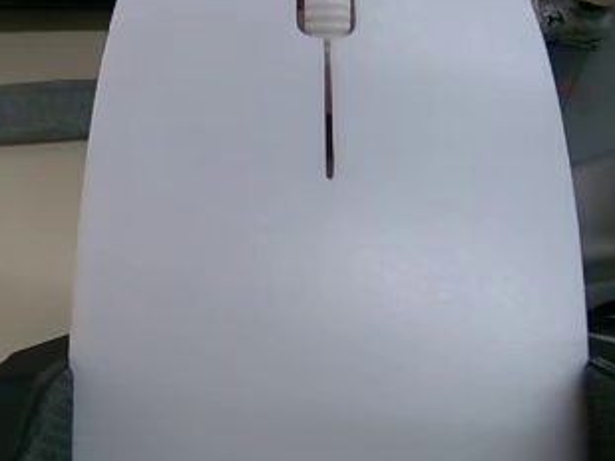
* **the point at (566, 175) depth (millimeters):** 91
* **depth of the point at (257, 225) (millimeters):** 83
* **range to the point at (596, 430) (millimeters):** 80
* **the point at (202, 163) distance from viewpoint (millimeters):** 86
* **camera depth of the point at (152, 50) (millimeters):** 94
